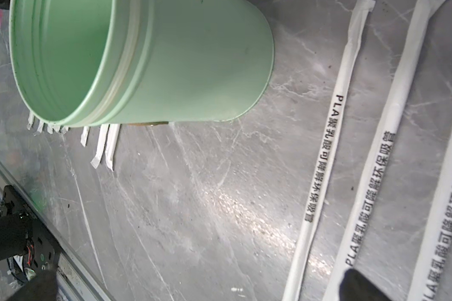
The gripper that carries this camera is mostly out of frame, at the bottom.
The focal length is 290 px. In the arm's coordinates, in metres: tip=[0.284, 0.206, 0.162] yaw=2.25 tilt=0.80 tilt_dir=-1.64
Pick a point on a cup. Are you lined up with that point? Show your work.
Cup: at (165, 51)
Where the gripper would land, going straight down: (312, 204)
Gap right in the picture ~ -0.033 m
Gap up in the picture ~ 0.085 m
Picture right, in the arm's axes = (cos(yaw), sin(yaw)) = (cos(2.25), sin(2.25)) = (-0.628, 0.778)
Picture up, in the arm's axes = (-sin(yaw), cos(yaw)) = (-0.778, -0.628)
Move = gap right * picture right + gap up * picture up = -0.033 * (-0.628, 0.778) + 0.085 * (-0.778, -0.628) = (-0.045, -0.079) m
Goal = tip + move = (0.284, 0.206) + (-0.045, -0.079) = (0.239, 0.127) m
Length of the move = sqrt((-0.045)**2 + (-0.079)**2) = 0.091 m
Lined up (within 0.02 m)? 0.091 >= 0.02, so no
